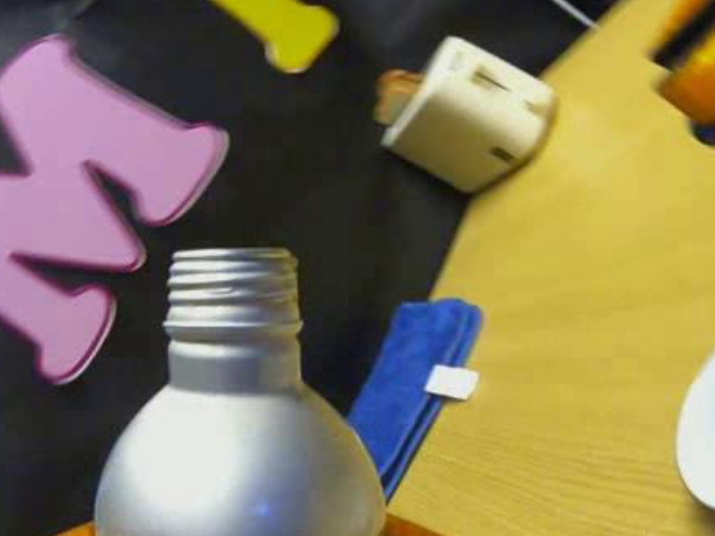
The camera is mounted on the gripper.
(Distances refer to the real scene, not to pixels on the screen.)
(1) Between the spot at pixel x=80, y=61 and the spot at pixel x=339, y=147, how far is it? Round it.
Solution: Estimated: 38 centimetres.
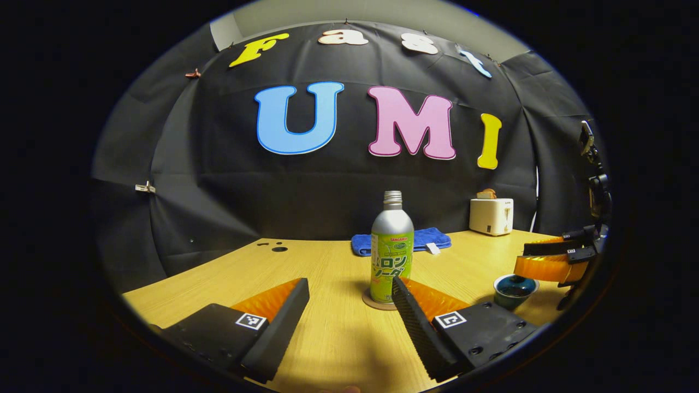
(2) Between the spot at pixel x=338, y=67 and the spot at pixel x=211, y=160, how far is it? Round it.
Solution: Estimated: 67 centimetres.
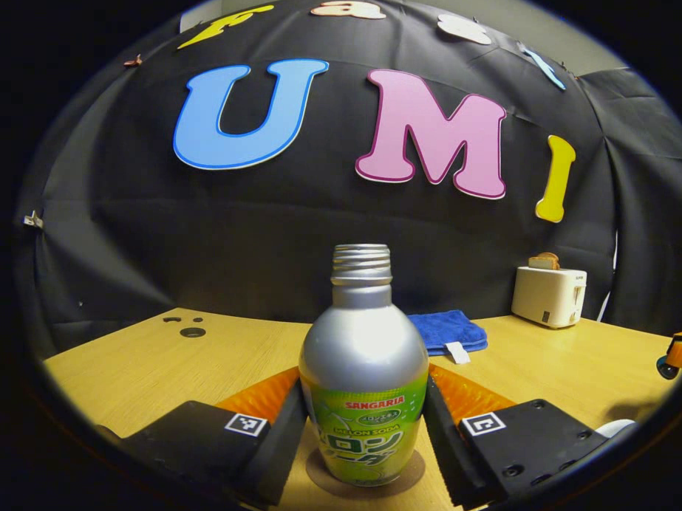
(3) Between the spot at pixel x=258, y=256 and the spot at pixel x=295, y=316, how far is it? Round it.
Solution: Estimated: 16 centimetres.
